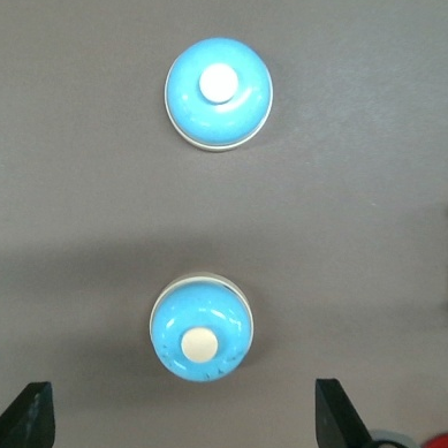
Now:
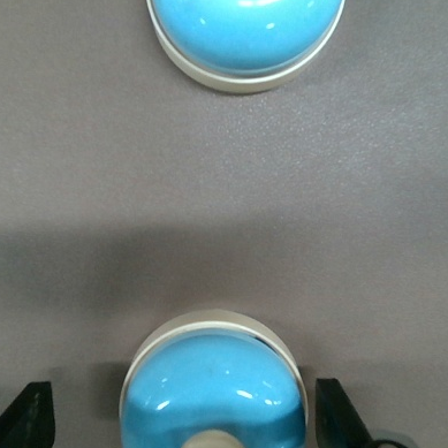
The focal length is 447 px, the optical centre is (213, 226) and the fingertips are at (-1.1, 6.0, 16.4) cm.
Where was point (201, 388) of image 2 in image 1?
[193, 310]
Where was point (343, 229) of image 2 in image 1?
[276, 227]
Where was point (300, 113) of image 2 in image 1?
[249, 162]
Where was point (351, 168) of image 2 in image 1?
[279, 193]
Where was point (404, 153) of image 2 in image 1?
[308, 184]
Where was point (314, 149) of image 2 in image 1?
[258, 182]
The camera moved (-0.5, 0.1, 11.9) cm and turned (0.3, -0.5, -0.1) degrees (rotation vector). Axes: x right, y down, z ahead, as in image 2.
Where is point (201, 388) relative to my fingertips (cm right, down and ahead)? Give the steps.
Same point in image 1: (193, 310)
Lens distortion: small
Without the rotation = (193, 310) rotated by (-0.3, 0.5, 0.1) degrees = (197, 312)
Disparity in y = 312 − 388 = -76 px
Pixels from centre = 312 − 226 = 86 px
Depth = (focal length × move down − pixels from centre × move ahead) / disparity = (447 × 0.1 − 86 × 11.9) / (-76) = (44.7 − 1023.4) / (-76) = -978.7 / (-76) = 12.9 cm
Right of the camera = (x − centre x) × depth / focal length = (201 − 213) × 12.9 / 447 = -0.3 cm
Down from the camera = (y − centre y) × depth / focal length = (388 − 226) × 12.9 / 447 = 4.7 cm
Offset = (right, down, depth) − fingertips = (-0.3, 4.7, 12.9) − (-1.1, 6.0, 16.4) = (0.8, -1.3, -3.5) cm
Between the fingers? maybe
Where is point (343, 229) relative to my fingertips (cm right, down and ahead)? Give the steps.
Same point in image 1: (276, 227)
Lens distortion: small
Without the rotation = (276, 227) rotated by (-0.3, 0.5, 0.1) degrees = (280, 229)
Disparity in x = 280 − 343 = -63 px
Pixels from centre = 280 − 213 = 67 px
Depth = (focal length × move right − pixels from centre × move ahead) / disparity = (447 × (-0.5) − 67 × 11.9) / (-63) = (-223.5 − 797.3) / (-63) = -1020.8 / (-63) = 16.2 cm
Right of the camera = (x − centre x) × depth / focal length = (343 − 213) × 16.2 / 447 = 4.7 cm
Down from the camera = (y − centre y) × depth / focal length = (229 − 226) × 16.2 / 447 = 0.1 cm
Offset = (right, down, depth) − fingertips = (4.7, 0.1, 16.2) − (-1.1, 6.0, 16.4) = (5.8, -5.9, -0.2) cm
Between the fingers? no
